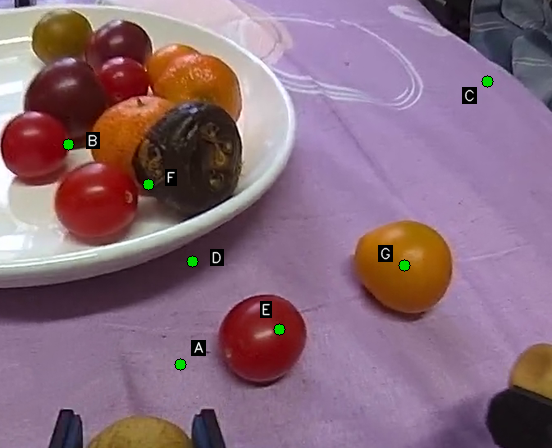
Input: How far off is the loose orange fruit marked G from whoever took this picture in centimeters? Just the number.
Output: 19.6
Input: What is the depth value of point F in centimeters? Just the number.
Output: 18.4
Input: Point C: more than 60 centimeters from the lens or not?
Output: nope
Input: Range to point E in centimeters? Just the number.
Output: 16.4
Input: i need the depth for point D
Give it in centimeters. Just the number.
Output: 20.2
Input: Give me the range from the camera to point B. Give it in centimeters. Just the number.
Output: 22.8
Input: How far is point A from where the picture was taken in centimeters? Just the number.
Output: 16.6
